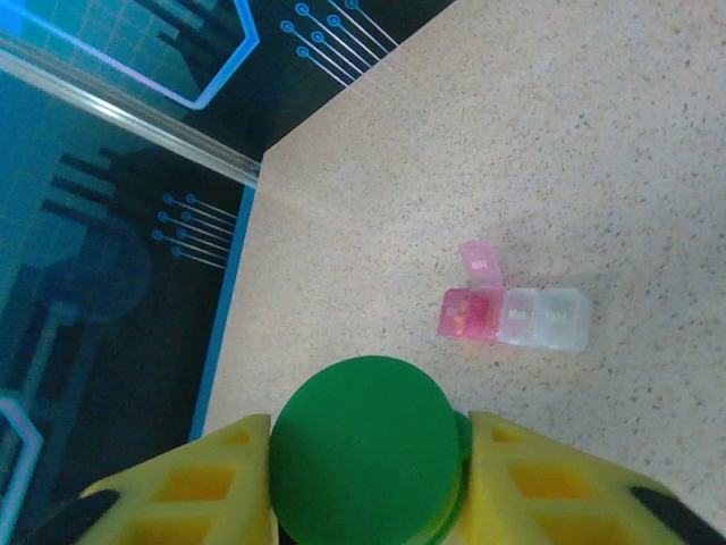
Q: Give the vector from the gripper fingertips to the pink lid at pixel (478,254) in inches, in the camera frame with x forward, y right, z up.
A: (9.4, 3.3, 2.0)
